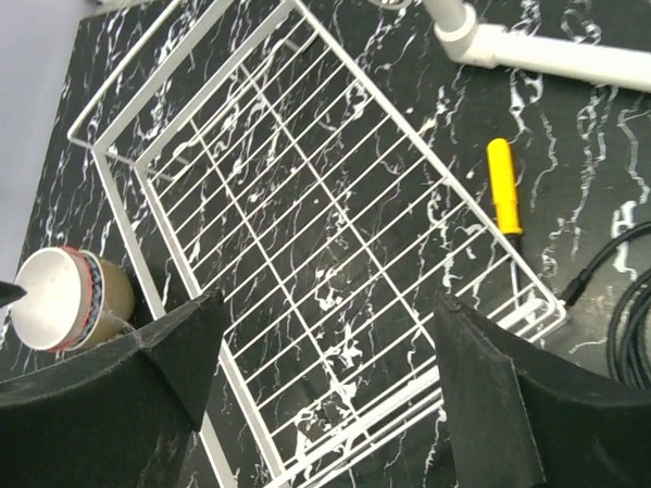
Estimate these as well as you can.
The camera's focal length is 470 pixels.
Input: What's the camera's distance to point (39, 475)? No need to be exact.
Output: Roughly 0.06m.
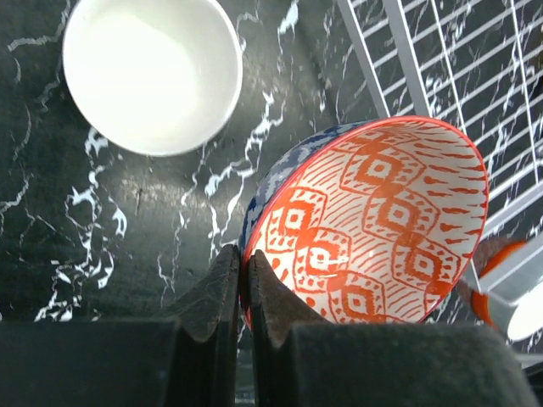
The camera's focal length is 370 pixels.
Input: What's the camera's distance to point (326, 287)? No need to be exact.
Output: Roughly 0.19m.
